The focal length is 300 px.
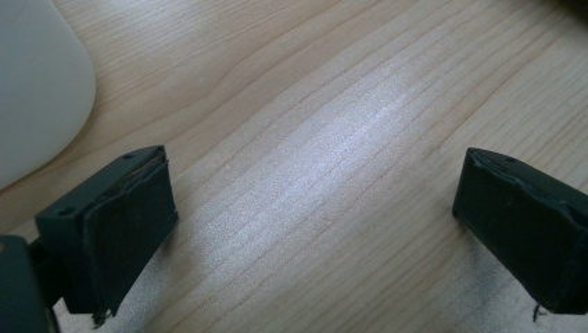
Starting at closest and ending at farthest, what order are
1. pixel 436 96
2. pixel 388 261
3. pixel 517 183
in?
pixel 517 183 < pixel 388 261 < pixel 436 96

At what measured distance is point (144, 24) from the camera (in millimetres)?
126

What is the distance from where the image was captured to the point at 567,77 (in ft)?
0.392

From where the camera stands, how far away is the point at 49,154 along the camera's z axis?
9.8 cm

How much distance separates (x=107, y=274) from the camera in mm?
59

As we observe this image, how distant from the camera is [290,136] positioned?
107 mm

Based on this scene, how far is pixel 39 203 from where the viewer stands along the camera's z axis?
96 mm

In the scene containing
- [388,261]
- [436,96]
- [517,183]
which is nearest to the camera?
[517,183]

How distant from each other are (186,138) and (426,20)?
0.113 metres

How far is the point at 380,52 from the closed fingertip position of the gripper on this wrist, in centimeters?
6.0

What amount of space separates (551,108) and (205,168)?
130 millimetres

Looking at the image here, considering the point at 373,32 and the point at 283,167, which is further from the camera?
the point at 373,32

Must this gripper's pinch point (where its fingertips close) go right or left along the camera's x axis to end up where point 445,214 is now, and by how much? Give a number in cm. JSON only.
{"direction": "right", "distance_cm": 3.9}

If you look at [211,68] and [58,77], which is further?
[211,68]

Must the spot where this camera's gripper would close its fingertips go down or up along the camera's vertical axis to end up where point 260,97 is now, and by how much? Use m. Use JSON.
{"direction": "up", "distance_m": 0.032}

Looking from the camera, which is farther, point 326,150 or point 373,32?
point 373,32

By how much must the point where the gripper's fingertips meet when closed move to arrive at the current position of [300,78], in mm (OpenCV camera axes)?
(-8, -41, 4)

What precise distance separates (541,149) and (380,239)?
0.227ft

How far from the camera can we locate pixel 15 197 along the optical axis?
0.317ft

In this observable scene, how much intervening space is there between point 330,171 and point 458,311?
0.055 metres

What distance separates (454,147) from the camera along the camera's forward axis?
0.106 m

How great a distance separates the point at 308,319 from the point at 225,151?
0.059 meters

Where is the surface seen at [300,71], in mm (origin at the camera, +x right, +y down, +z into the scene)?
(3, -37, 118)

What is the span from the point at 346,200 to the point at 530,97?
8.5 cm

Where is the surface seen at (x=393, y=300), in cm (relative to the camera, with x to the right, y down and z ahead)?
(2.9, 3.9, 8.6)

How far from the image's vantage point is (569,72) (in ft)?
0.394

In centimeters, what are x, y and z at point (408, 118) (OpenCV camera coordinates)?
(4.3, -1.7, 11.0)
